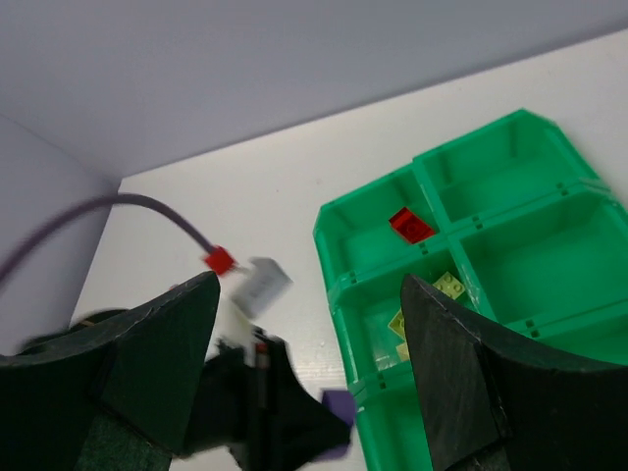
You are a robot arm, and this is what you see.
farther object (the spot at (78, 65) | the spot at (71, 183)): the spot at (71, 183)
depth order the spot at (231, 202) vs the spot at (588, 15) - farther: the spot at (231, 202)
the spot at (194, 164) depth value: 84.6 cm
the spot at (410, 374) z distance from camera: 37.8 cm
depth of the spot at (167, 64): 64.9 cm
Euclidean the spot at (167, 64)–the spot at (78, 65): 16.6 cm
